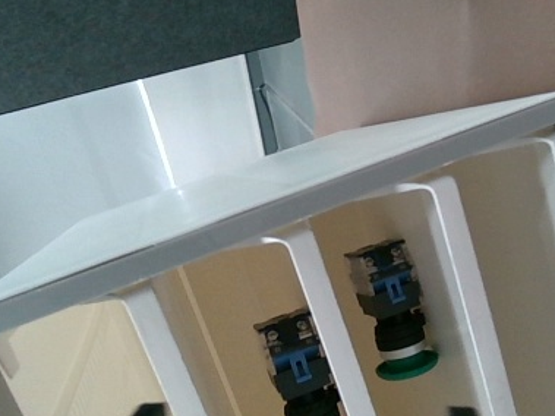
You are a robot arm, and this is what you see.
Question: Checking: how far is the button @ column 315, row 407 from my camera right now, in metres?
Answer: 0.293

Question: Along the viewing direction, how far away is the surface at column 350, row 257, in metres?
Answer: 0.331

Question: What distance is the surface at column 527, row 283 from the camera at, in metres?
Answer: 0.316

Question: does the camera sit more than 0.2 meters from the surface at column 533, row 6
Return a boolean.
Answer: True

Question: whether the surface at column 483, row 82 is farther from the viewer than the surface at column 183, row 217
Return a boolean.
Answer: True

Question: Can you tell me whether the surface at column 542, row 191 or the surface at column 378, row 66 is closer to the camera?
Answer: surface at column 542, row 191

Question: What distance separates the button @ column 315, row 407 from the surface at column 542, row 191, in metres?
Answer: 0.162

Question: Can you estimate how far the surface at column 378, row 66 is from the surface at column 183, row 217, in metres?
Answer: 0.289

